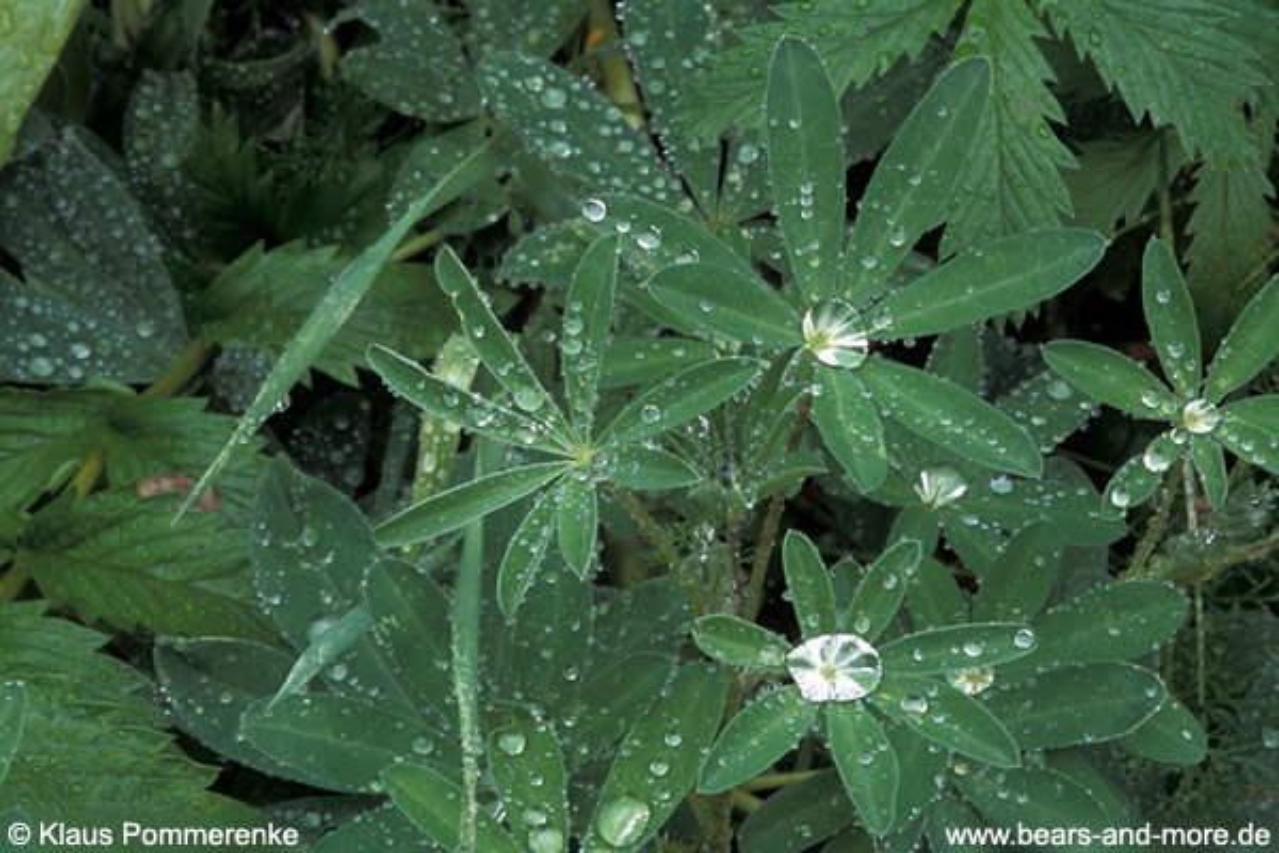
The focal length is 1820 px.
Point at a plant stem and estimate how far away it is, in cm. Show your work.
Pixel: (774, 519)
Opposite edges: (747, 617), (808, 395)
Span in pixels = √((808 − 747)² + (617 − 395)²) = 230 px
Physical span ≈ 4.2 cm
Depth = focal length × physical span / span in pixels = 1820 × 4.2 / 230 = 33.2 cm
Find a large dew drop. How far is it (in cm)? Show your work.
Pixel: (834, 668)
Opposite edges: (789, 668), (881, 668)
Span in pixels = 881 − 789 = 92 px
Physical span ≈ 1.6 cm
Depth = focal length × physical span / span in pixels = 1820 × 1.6 / 92 = 31.7 cm
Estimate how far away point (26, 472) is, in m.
0.401
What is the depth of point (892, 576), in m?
0.316
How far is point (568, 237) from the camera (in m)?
0.390
